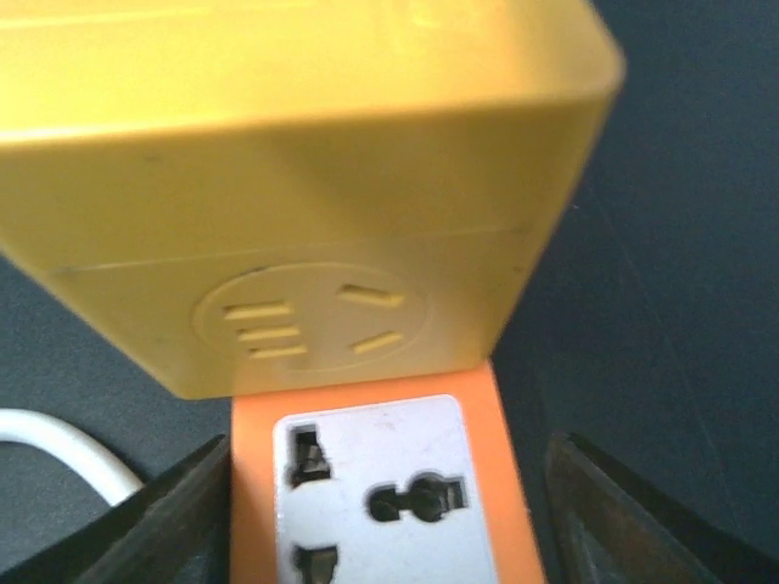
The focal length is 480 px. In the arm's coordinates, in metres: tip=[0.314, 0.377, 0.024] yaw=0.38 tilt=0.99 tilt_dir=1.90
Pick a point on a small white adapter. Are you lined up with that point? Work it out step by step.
Small white adapter: pixel (380, 504)
Where the gripper would land if it went straight down: (398, 459)
Gap right in the picture: about -0.004 m
Gap up in the picture: about -0.010 m
Picture right, in the arm's axes = (cos(yaw), sin(yaw)) = (cos(0.38), sin(0.38)) = (0.929, 0.371)
Picture up, in the arm's axes = (-sin(yaw), cos(yaw)) = (-0.371, 0.929)
Move = gap right * picture right + gap up * picture up = -0.004 * (0.929, 0.371) + (-0.010) * (-0.371, 0.929) = (0.000, -0.011) m
New position = tip + move = (0.314, 0.377) + (0.000, -0.011) = (0.314, 0.366) m
Distance to move = sqrt(0.000^2 + (-0.011)^2) = 0.011 m
Lined up (within 0.02 m)? 0.011 < 0.02, so yes
